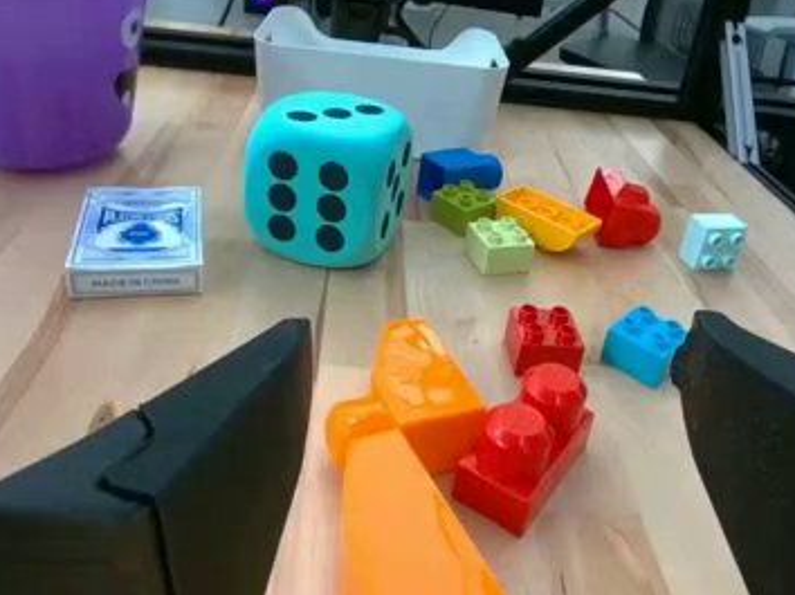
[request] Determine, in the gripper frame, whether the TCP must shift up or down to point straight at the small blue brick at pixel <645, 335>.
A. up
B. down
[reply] B.
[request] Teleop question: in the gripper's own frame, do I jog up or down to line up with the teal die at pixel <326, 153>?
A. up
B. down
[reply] B.
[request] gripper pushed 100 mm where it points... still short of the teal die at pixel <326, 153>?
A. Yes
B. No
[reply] A.
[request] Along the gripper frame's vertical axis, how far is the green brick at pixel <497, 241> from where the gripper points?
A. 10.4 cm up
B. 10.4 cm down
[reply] B.
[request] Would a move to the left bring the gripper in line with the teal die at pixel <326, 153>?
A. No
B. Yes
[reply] B.
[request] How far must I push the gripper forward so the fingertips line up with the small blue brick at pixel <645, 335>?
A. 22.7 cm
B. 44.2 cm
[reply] A.
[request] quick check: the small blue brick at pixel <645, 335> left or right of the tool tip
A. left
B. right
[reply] B.
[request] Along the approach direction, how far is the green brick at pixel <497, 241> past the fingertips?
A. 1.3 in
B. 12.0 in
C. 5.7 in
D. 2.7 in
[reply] B.
